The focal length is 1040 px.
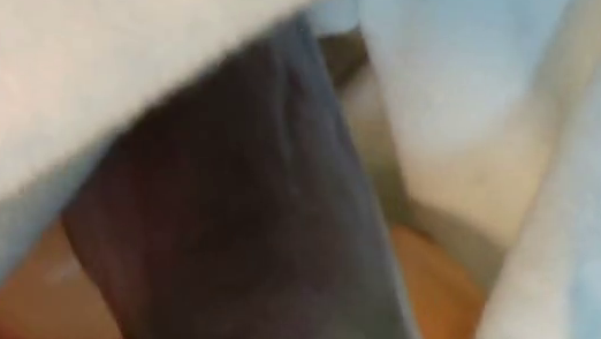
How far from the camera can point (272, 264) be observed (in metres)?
0.104

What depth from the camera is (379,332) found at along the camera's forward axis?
104mm

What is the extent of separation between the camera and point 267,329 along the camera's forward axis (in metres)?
0.102

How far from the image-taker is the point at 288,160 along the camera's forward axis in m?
0.107

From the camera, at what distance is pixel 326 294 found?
0.103 m

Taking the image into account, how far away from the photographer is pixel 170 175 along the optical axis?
10.8 cm

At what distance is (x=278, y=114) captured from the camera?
10.9 centimetres

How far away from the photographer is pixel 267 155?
107 mm

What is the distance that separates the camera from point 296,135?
0.356 feet
